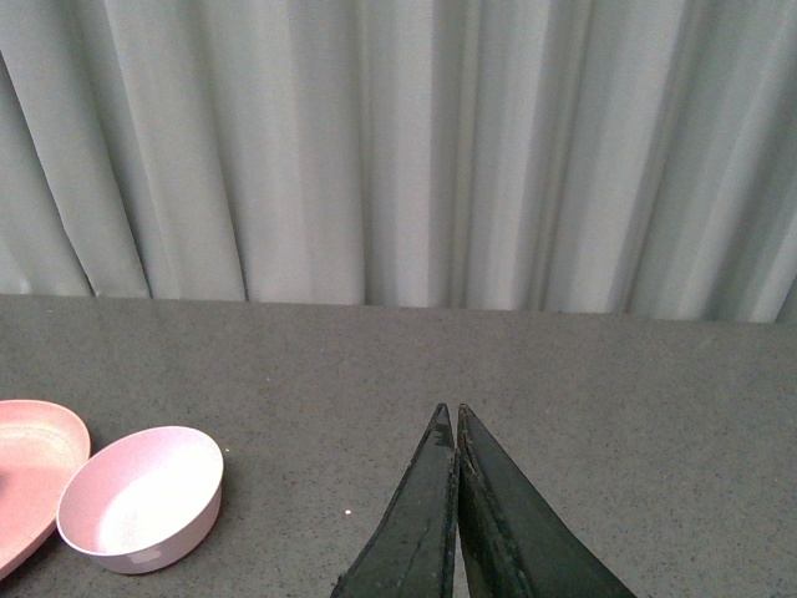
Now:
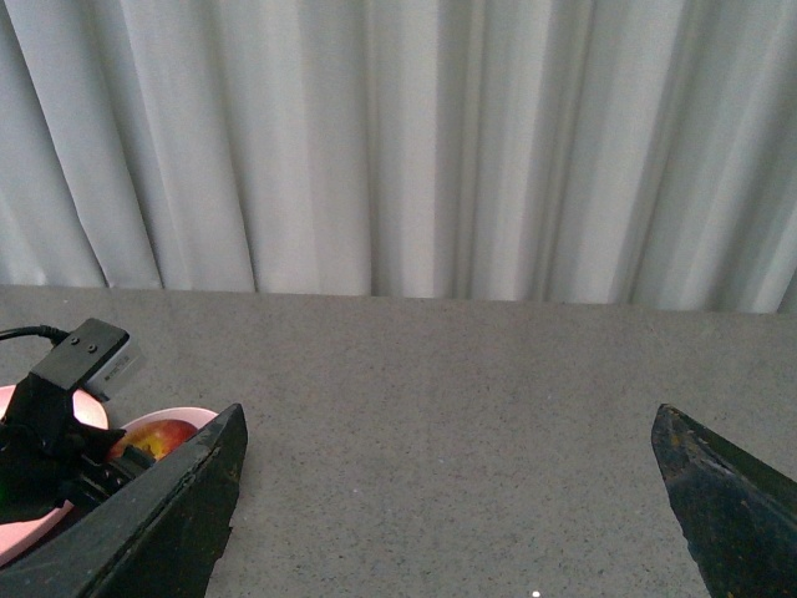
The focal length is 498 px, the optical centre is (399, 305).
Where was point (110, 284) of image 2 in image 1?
[96, 293]
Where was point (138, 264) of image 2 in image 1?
[125, 272]
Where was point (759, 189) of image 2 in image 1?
[758, 198]
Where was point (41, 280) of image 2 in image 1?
[25, 289]
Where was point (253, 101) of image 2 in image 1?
[243, 106]
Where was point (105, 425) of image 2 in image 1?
[87, 444]
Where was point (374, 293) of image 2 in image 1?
[367, 302]
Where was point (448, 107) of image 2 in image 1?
[444, 113]
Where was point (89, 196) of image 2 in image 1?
[73, 202]
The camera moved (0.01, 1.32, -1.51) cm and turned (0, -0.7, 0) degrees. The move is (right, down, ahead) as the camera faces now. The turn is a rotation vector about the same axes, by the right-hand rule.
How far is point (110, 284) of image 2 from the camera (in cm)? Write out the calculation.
Match in image 1: (96, 293)
Lens distortion: small
Corrected for the turn = (96, 293) rotated by (0, 0.7, 0) degrees = (104, 293)
Shift in y = 293 - 284 = 9 px, too small to triangulate
Depth by eye: about 76.6 cm
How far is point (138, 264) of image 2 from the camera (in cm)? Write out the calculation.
Match in image 1: (125, 272)
Lens distortion: small
Corrected for the turn = (125, 272) rotated by (0, 0.7, 0) degrees = (133, 272)
Shift in y = 272 - 264 = 8 px, too small to triangulate
Depth by eye: about 73.9 cm
